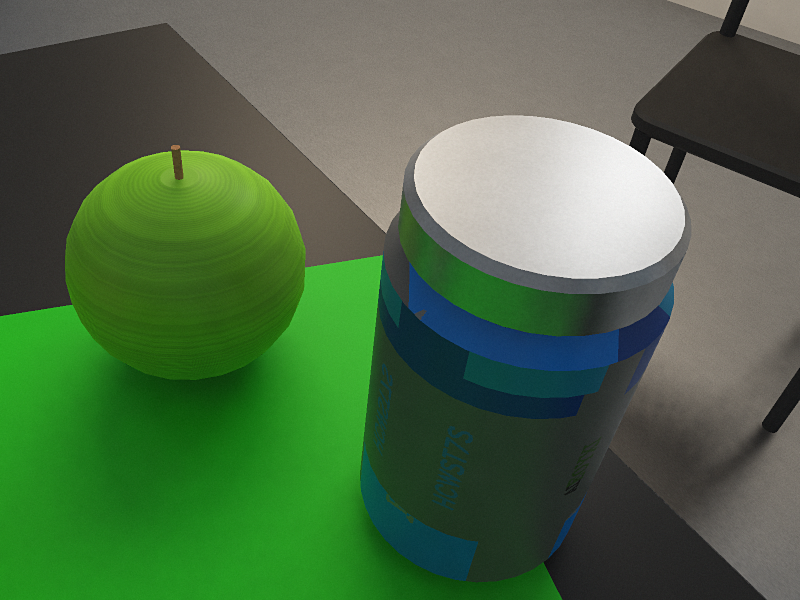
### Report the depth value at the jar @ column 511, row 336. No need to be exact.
Looks like 15 centimetres.

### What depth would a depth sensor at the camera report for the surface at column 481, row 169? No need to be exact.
Approximately 16 centimetres.

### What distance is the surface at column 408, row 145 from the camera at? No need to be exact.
188 centimetres, roughly.

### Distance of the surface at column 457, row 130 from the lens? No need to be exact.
Around 17 centimetres.

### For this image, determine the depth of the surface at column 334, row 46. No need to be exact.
Close to 222 centimetres.

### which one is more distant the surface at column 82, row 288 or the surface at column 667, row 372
The surface at column 667, row 372 is the farther one.

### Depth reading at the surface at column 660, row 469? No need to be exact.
I'd say 126 centimetres.

